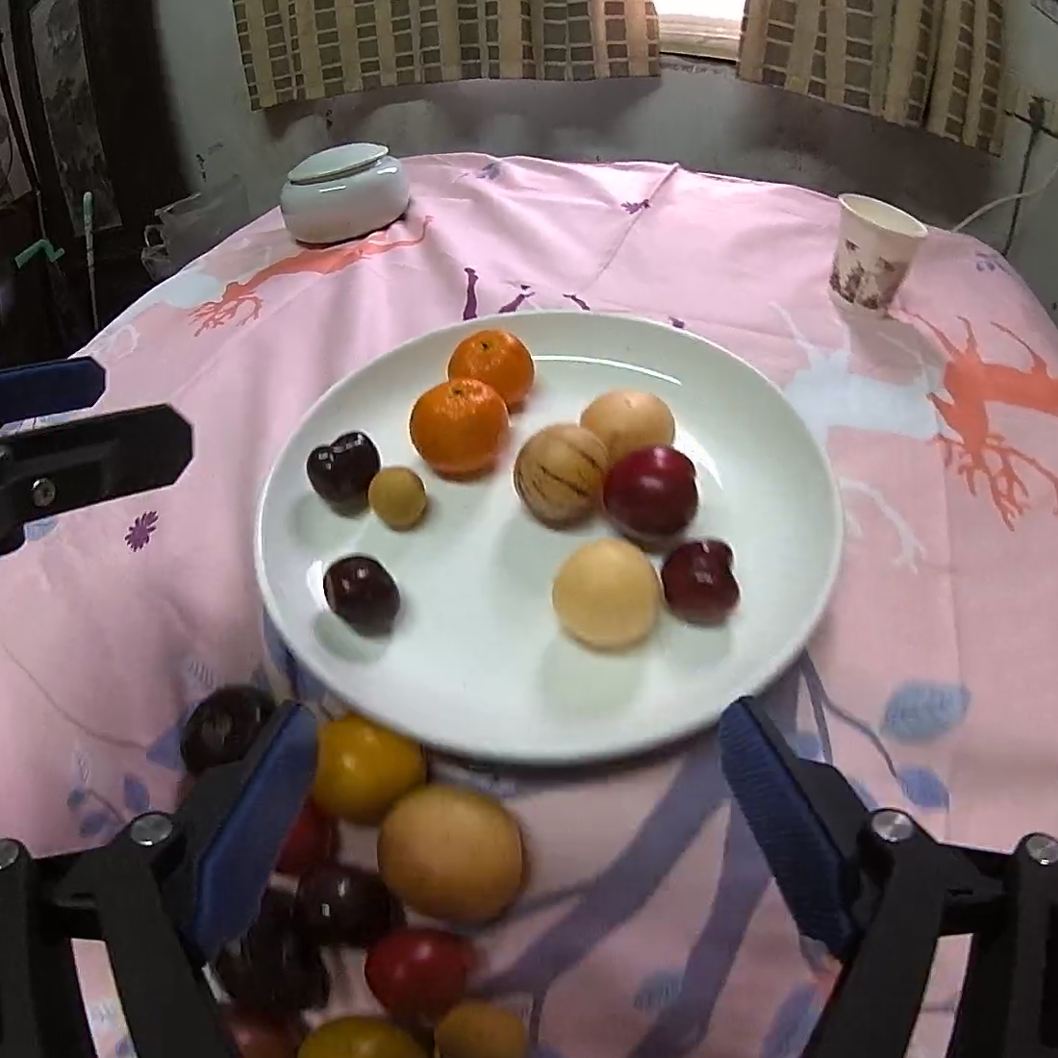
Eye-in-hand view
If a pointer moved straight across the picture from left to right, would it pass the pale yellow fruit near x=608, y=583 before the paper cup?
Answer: yes
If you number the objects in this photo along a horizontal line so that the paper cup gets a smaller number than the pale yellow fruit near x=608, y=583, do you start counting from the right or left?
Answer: right
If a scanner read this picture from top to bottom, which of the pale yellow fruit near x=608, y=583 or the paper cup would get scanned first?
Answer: the paper cup
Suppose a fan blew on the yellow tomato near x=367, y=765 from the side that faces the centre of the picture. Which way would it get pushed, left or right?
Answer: left
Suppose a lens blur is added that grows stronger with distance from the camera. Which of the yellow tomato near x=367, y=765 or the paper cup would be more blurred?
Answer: the paper cup
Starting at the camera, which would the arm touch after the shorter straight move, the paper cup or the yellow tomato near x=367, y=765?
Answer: the yellow tomato
